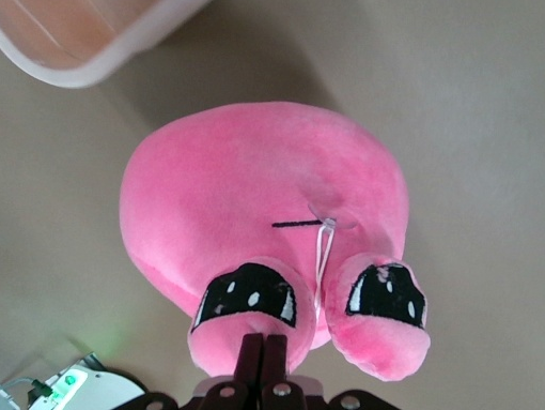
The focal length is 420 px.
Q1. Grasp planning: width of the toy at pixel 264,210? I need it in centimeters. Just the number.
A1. 15.4

